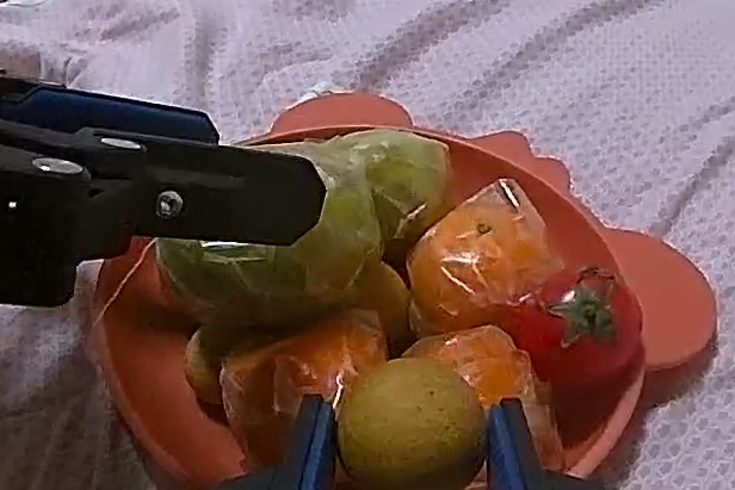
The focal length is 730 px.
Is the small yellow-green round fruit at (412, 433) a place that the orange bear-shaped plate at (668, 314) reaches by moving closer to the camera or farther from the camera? closer
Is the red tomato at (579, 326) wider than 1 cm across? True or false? True.
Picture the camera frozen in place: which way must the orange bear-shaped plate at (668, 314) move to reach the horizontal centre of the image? left
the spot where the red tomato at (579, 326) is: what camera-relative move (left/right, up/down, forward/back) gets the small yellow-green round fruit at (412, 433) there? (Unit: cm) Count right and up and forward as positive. 3.6, 1.2, 4.1
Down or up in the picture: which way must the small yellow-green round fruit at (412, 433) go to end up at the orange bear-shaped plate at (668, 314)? up
